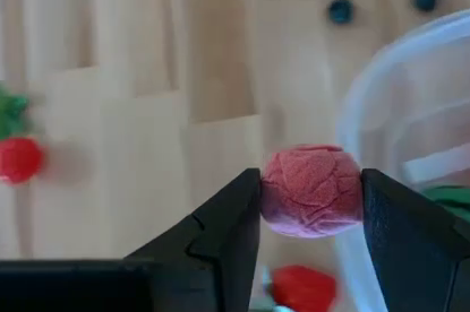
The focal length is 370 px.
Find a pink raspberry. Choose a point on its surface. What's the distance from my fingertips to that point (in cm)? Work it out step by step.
Where the fingertips would meet: pixel (317, 188), depth: about 11.0 cm
Pink raspberry: pixel (310, 190), depth: about 10.2 cm
Forward = object depth - fingertip depth = 10.2 - 11.0 = -0.8 cm
Right of the fingertips: about -0.3 cm
Down from the fingertips: about -0.1 cm
Distance = sqrt(forward^2 + right^2 + down^2) = sqrt((-0.8)^2 + (-0.3)^2 + (-0.1)^2) = 0.9 cm
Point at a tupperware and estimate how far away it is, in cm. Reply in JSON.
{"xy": [462, 65], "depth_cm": 20.0}
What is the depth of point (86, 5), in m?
0.221
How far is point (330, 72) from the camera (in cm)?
20.6
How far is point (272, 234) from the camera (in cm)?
19.5
